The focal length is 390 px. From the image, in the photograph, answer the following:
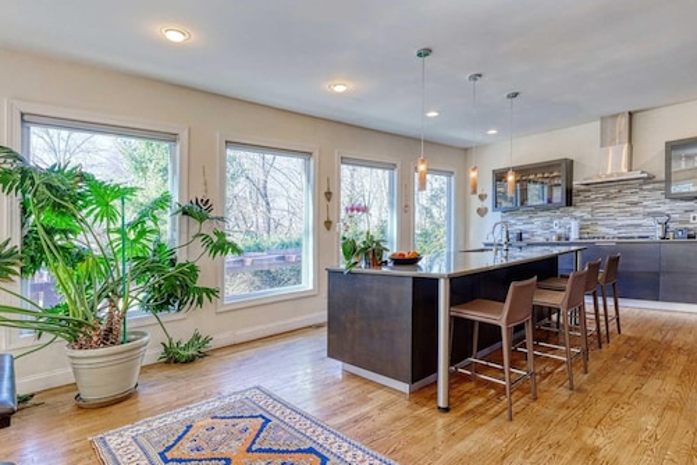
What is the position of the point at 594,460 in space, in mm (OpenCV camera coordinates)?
(1261, 1166, 1916)

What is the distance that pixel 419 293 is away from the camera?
2728 mm

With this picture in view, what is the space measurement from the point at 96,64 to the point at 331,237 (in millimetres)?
2955

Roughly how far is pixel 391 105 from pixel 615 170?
10.9 ft

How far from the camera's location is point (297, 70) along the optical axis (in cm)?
354

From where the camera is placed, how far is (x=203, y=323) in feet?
12.9

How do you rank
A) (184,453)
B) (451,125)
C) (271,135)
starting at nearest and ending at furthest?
(184,453)
(271,135)
(451,125)

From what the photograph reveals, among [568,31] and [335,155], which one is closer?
[568,31]

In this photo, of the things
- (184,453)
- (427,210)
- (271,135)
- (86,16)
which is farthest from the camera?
(427,210)

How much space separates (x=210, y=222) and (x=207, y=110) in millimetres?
1142

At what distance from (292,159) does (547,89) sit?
2.96m

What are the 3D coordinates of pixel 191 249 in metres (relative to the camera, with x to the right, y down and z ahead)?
(-1.56, 0.18, 3.88)

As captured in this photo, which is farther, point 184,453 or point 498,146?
point 498,146

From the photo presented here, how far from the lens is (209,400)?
274cm

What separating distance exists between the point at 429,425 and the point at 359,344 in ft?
2.90

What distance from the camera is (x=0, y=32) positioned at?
9.14 feet

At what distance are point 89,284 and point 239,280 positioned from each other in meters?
1.51

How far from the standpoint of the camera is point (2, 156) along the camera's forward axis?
2.60 m

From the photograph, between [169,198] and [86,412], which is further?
[169,198]

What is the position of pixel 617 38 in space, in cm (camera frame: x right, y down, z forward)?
(207, -149, 301)

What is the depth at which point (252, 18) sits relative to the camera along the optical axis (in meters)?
2.69

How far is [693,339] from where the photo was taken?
12.4 ft

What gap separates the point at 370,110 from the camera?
477 cm
